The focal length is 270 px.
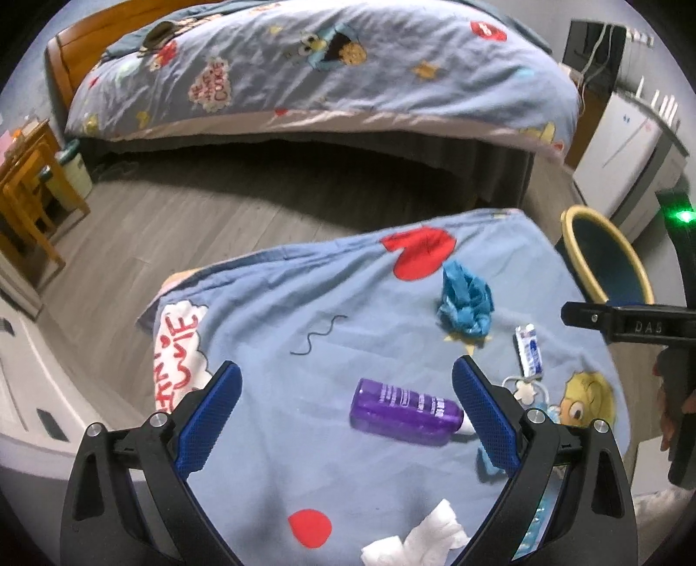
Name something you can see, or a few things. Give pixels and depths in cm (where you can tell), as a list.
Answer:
- purple bottle [403, 412]: 17.9 cm
- crumpled blue bag [466, 301]: 22.7 cm
- trash bin [570, 231]: 29.3 cm
- table [270, 305]: 23.9 cm
- small white-and-blue wrapper [531, 351]: 22.3 cm
- white tissue [424, 538]

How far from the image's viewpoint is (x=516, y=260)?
29.0 cm

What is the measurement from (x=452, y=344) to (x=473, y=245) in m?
0.131

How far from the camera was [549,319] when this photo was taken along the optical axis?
0.819ft

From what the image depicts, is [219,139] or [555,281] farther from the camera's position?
[219,139]

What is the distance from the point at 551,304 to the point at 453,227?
0.159 m

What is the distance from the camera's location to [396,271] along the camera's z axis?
26.8 cm

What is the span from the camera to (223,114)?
520mm

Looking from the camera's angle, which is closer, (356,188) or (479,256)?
(479,256)

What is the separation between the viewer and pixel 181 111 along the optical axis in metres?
0.529

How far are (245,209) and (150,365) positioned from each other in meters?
0.449

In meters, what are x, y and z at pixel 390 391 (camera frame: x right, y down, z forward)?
(0.032, 0.078, 0.188)

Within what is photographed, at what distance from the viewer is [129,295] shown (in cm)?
50.0

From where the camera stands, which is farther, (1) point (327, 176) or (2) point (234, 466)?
(1) point (327, 176)

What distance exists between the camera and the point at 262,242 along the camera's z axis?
59.1 centimetres

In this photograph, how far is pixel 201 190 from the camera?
693 millimetres

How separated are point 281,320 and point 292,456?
0.121 meters

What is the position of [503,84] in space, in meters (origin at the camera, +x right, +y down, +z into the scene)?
(0.258, -0.339, 0.292)
